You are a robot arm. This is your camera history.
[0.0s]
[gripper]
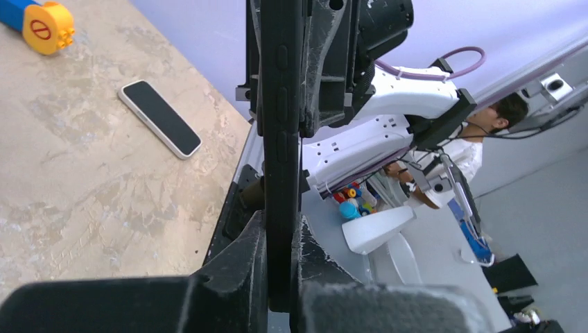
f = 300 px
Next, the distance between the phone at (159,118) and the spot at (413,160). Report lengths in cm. Around 67.8 centimetres, point to point.
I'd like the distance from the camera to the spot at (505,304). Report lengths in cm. It's roughly 217.1 centimetres from the lens.
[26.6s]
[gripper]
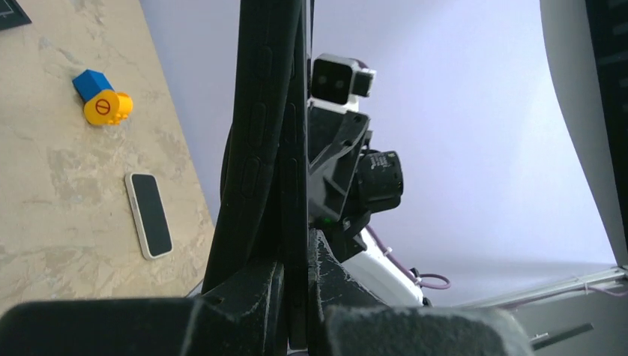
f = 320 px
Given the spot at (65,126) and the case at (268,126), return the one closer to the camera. The case at (268,126), by the look of it.
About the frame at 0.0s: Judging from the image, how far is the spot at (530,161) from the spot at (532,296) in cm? 126.7 centimetres
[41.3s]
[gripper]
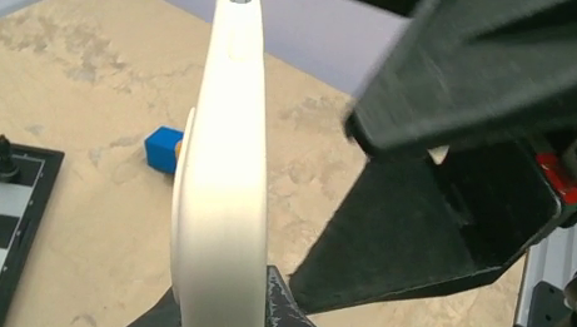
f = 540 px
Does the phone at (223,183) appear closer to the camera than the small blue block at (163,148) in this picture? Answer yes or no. Yes.
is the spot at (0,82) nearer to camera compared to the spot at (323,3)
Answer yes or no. Yes.
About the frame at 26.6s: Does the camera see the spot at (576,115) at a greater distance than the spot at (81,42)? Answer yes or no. Yes.
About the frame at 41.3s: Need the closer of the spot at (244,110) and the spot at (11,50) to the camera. I'd say the spot at (244,110).
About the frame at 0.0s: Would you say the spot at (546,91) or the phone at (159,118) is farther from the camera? That's the spot at (546,91).
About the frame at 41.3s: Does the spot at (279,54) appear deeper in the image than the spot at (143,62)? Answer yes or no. Yes.
